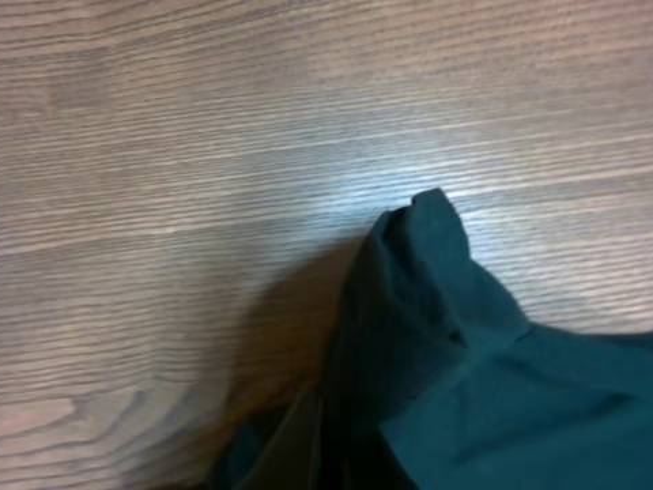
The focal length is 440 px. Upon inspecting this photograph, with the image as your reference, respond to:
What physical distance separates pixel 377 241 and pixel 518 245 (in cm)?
8.9

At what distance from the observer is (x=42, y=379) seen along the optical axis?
0.254 m

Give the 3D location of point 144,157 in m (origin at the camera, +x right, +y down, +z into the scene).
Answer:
(-0.110, -0.053, 0.268)

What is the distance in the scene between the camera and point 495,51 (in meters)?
0.282

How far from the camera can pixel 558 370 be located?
0.265 m

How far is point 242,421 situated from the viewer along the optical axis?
0.255 metres

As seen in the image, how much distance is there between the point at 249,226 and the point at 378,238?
0.078 metres

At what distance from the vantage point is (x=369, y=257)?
0.866 ft

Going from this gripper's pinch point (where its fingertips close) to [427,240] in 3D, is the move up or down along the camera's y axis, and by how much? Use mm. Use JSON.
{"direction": "up", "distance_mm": 37}

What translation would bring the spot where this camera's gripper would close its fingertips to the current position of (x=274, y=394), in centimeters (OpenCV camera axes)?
(-3.0, 5.3, 16.2)

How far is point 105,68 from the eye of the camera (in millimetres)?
272

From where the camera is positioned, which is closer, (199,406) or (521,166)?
(199,406)

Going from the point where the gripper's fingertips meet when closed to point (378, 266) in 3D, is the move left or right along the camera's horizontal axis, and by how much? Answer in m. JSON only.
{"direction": "right", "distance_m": 0.031}

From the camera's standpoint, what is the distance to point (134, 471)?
0.823 feet

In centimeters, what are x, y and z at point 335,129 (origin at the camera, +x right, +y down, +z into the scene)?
(0.6, -7.1, 27.3)

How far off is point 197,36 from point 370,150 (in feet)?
0.425

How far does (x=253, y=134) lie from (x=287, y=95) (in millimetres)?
32

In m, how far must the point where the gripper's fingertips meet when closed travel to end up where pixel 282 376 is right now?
0.171

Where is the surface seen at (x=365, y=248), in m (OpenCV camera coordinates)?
(0.023, 0.002, 0.266)

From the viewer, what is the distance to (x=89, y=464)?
0.821 feet

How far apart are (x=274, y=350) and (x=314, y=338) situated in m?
0.025

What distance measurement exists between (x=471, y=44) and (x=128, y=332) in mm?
276

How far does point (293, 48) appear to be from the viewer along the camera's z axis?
0.910 ft
